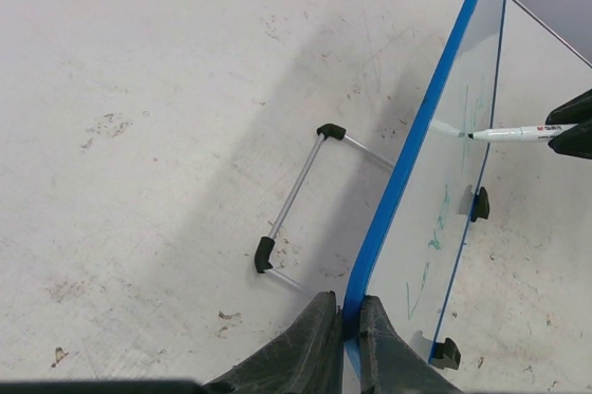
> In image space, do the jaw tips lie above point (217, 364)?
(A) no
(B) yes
(B)
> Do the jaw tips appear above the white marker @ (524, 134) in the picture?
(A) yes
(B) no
(B)
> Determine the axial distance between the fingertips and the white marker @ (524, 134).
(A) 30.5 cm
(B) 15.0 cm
(B)
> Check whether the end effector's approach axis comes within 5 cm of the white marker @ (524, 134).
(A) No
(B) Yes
(A)
